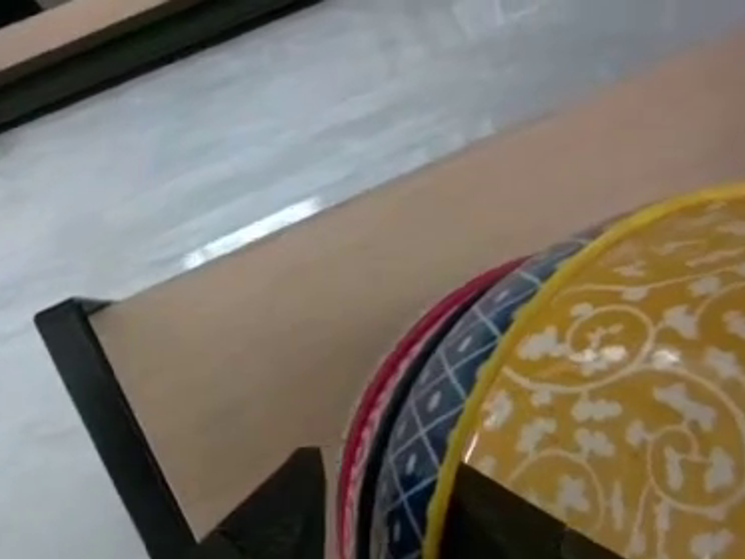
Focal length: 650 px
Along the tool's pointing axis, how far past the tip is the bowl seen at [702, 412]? 2.4 centimetres
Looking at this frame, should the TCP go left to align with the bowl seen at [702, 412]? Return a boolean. false
